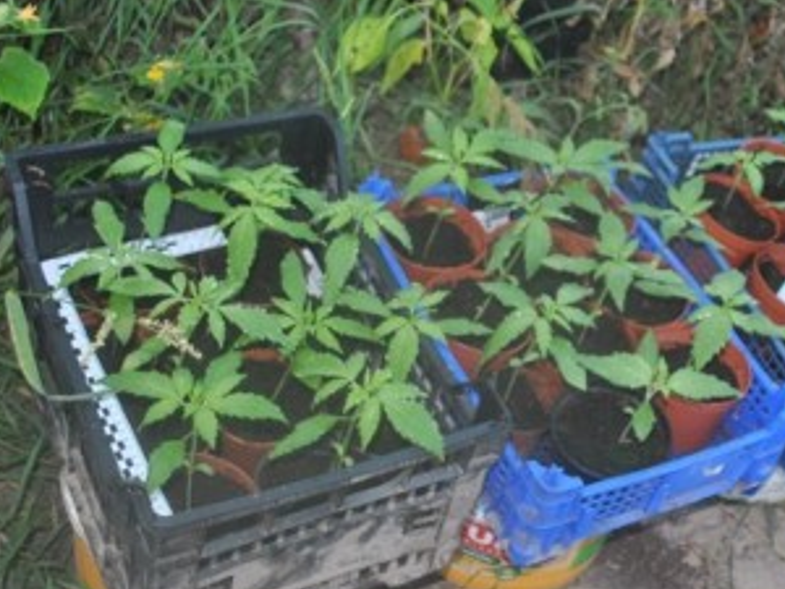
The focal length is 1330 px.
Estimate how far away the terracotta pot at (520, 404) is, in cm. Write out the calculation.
Edge pixels: (531, 363), (531, 456)
True size ≈ 16.2 cm
Apparent size = 456 − 363 = 93 px
Distance = focal length × true size / apparent size = 1330 × 16.2 / 93 = 231.7 cm
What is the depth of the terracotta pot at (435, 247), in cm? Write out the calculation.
Edge pixels: (393, 243), (489, 242)
True size ≈ 17.6 cm
Apparent size = √((489 − 393)² + (243 − 242)²) = 96 px
Distance = focal length × true size / apparent size = 1330 × 17.6 / 96 = 243.8 cm
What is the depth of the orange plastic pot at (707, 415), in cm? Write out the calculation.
Edge pixels: (668, 439), (750, 372)
True size ≈ 18.5 cm
Apparent size = √((750 − 668)² + (439 − 372)²) = 106 px
Distance = focal length × true size / apparent size = 1330 × 18.5 / 106 = 232.1 cm
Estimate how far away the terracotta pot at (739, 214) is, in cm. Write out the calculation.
Edge pixels: (703, 176), (761, 251)
True size ≈ 19.7 cm
Apparent size = √((761 − 703)² + (251 − 176)²) = 95 px
Distance = focal length × true size / apparent size = 1330 × 19.7 / 95 = 275.8 cm
